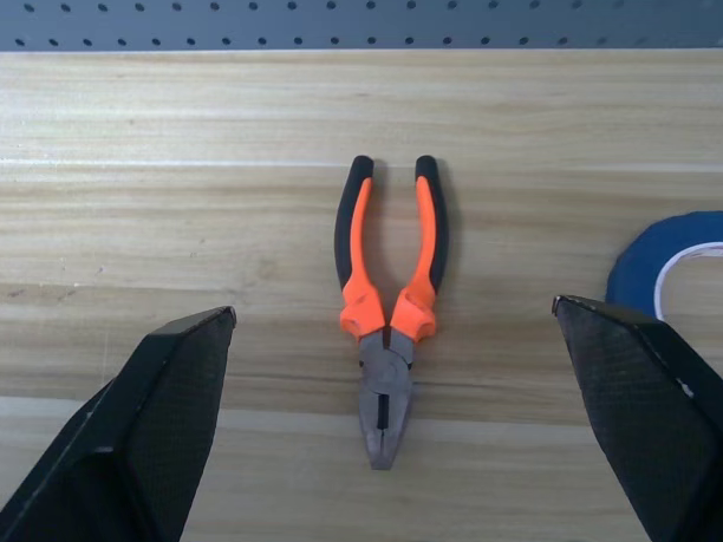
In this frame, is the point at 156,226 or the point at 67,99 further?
the point at 67,99

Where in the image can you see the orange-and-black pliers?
(417, 307)

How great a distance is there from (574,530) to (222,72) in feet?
1.012

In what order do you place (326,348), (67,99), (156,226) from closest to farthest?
(326,348) → (156,226) → (67,99)

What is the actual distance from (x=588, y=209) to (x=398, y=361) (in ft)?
0.445

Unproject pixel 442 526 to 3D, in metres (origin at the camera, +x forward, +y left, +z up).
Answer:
(0.184, -0.032, -0.102)

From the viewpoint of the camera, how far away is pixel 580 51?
0.300 metres

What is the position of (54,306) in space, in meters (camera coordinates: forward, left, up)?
(0.225, 0.152, -0.018)

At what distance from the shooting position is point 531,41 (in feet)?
0.976

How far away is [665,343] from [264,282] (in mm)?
183

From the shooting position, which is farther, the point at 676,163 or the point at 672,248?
the point at 676,163

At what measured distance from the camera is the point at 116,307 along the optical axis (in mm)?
225

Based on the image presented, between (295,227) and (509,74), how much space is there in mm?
168

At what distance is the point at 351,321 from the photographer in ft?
0.662

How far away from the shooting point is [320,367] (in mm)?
211

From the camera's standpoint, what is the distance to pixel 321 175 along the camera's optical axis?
0.257 meters

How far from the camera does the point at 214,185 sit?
25.5cm

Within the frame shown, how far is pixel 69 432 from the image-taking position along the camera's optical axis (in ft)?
0.203
